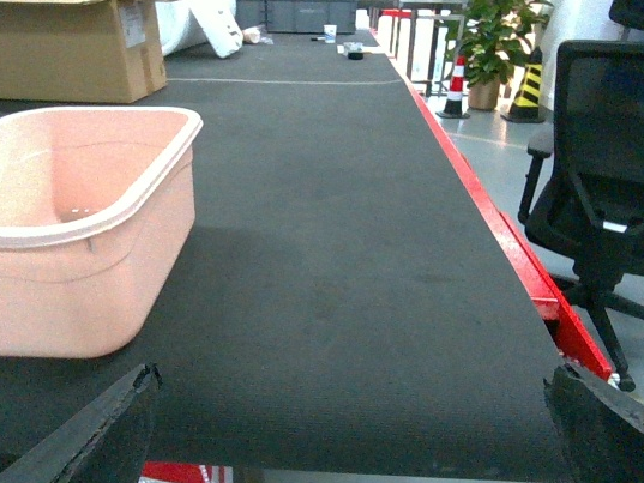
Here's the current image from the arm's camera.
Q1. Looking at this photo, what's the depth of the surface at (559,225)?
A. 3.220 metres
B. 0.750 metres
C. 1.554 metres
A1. C. 1.554 metres

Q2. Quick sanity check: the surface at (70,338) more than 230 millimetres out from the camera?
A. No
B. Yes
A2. B. Yes

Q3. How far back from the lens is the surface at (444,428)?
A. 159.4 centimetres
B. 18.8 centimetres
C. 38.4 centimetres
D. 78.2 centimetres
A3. C. 38.4 centimetres

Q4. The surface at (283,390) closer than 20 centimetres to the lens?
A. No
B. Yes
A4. A. No

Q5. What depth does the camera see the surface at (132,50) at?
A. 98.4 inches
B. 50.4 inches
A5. B. 50.4 inches

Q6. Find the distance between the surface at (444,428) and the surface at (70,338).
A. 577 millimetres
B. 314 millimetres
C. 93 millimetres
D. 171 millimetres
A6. B. 314 millimetres

